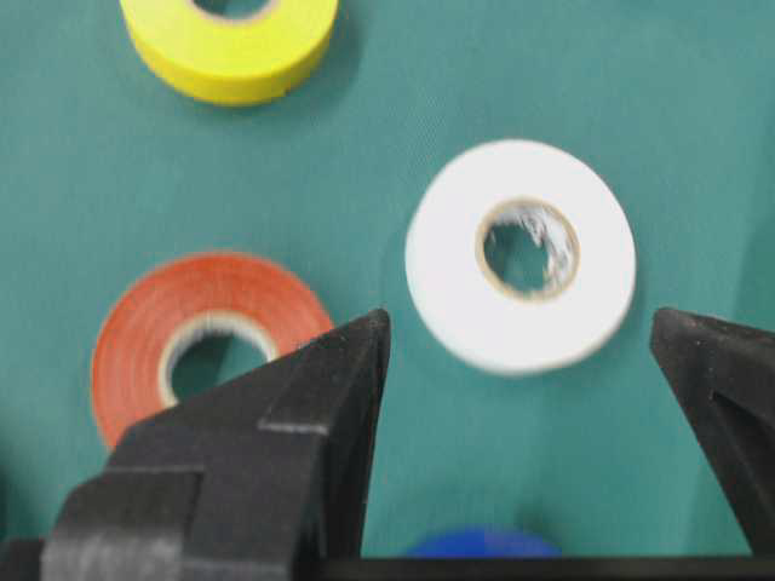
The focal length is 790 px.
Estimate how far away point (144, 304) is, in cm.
24.0
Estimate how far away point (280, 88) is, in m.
0.28
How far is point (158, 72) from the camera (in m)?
0.27
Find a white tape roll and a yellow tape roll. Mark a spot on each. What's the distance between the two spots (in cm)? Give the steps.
White tape roll: pixel (526, 184), depth ≈ 26.8 cm
Yellow tape roll: pixel (224, 61), depth ≈ 26.3 cm
Difference in the image plane ≈ 11.0 cm
Depth difference = 26.8 - 26.3 = 0.5 cm
Distance = √(difference in the image plane² + depth difference²) = √(11.0² + 0.5²) = 11.0 cm
